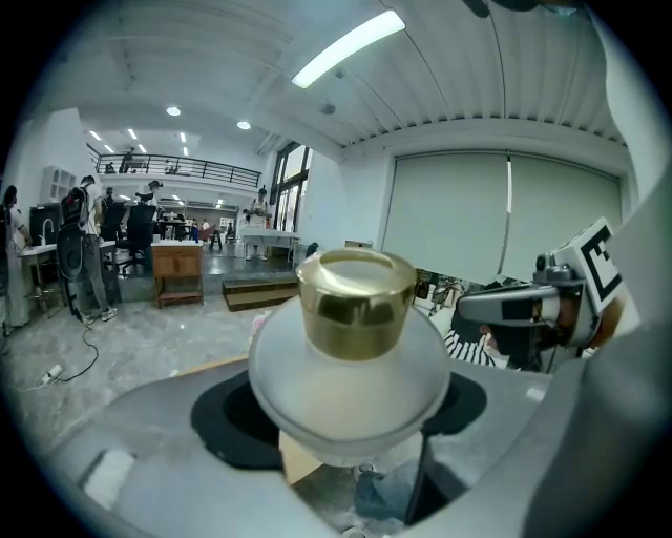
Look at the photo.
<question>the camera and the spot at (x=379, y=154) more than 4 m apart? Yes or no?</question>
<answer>no</answer>
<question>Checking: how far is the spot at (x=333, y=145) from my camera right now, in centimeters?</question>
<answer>It's 240.8 cm away.</answer>
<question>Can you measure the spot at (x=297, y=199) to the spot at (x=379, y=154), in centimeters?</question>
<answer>approx 247.7 cm</answer>
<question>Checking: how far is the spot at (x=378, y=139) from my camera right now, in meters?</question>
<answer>Estimated at 2.038 m.</answer>
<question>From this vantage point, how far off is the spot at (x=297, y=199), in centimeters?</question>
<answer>Estimated at 388.3 cm.</answer>
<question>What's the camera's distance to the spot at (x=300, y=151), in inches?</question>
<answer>Roughly 147.0 in.</answer>
